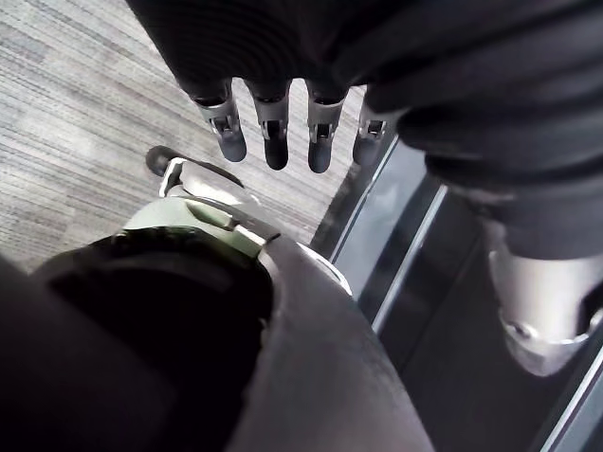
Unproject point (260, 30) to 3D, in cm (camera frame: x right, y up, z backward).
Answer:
(-0.9, 4.4, -6.6)

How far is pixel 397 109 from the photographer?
0.236 feet

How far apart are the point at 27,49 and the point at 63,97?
0.080m

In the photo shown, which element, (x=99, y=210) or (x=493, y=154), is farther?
(x=99, y=210)

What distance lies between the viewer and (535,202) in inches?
2.44

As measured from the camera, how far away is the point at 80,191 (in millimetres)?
530

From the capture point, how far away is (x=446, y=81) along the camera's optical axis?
0.056m

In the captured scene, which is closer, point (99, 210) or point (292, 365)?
point (292, 365)

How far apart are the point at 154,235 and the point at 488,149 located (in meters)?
0.133

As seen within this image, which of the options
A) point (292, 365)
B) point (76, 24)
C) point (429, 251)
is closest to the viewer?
point (292, 365)

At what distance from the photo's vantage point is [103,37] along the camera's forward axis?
496 mm

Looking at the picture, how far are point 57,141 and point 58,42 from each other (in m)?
0.157

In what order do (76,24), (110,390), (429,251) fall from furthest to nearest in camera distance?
(429,251)
(76,24)
(110,390)

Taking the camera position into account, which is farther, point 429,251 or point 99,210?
point 429,251

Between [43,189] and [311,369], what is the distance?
24.79 inches

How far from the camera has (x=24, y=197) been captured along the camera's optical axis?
50.3cm

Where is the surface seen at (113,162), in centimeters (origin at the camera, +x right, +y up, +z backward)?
(-34.2, 11.5, -53.8)

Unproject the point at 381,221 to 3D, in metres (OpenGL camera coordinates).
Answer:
(0.173, 0.009, -0.613)

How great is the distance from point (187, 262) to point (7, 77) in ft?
1.951

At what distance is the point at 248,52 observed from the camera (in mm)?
74

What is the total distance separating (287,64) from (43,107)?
0.607 metres

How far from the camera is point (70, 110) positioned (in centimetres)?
50.2

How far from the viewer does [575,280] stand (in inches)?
2.92
